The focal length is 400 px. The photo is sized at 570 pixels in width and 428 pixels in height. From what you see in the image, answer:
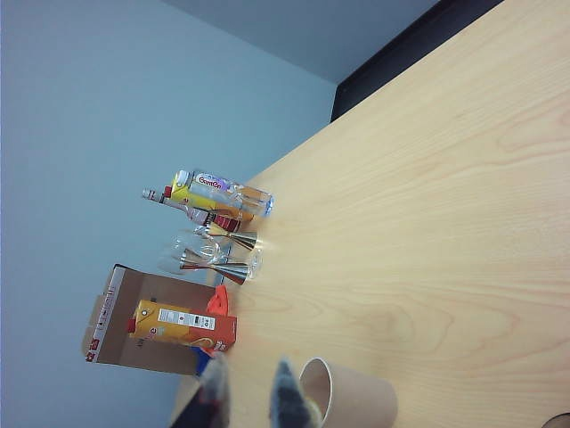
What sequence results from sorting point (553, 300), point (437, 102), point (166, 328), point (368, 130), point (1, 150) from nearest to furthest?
point (553, 300) < point (437, 102) < point (368, 130) < point (166, 328) < point (1, 150)

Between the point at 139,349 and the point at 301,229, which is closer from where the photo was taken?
the point at 301,229

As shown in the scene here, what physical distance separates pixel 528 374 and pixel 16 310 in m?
1.791

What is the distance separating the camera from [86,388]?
1650mm

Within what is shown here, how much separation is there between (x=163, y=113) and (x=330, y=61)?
3.453ft

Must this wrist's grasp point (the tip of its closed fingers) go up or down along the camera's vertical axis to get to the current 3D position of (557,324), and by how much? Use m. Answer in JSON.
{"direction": "down", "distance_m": 0.051}

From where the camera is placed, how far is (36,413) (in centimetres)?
154.8

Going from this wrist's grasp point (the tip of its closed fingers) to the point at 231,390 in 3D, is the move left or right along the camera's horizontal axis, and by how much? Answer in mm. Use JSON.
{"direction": "left", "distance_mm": 121}

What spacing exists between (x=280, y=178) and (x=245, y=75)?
4.919ft

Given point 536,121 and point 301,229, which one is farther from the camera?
point 301,229

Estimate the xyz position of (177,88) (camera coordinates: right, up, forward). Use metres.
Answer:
(-0.578, 0.637, 2.089)

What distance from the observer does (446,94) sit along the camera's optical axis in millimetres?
526

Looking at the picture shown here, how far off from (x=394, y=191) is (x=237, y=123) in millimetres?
1783

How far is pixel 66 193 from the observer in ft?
5.716

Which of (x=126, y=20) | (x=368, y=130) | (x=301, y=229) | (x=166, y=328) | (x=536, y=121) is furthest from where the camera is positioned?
(x=126, y=20)

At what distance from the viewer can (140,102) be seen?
1977mm

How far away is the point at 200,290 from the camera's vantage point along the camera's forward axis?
1204 millimetres

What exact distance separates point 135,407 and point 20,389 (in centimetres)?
44.7

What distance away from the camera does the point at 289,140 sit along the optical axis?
2394mm

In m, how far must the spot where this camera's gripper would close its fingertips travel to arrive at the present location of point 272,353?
0.712

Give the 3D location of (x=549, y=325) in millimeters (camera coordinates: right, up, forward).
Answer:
(208, -90, 327)

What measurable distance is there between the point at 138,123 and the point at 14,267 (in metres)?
0.817

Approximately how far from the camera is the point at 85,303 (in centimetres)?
170.5

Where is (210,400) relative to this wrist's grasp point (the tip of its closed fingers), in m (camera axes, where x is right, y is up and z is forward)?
(-0.007, 0.000, -0.015)

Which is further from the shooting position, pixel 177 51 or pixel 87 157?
pixel 177 51

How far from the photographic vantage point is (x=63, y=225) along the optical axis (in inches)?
67.56

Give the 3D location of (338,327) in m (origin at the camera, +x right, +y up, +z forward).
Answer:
(0.071, -0.168, 0.593)
